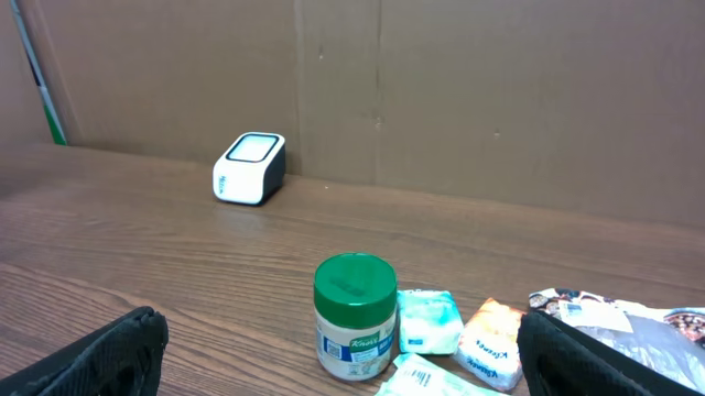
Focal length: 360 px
> Is the green cap's width bigger than 3 centimeters? Write 1 for yes and 0 for no.
1
> depth from camera for the green cap
28 centimeters from the camera.
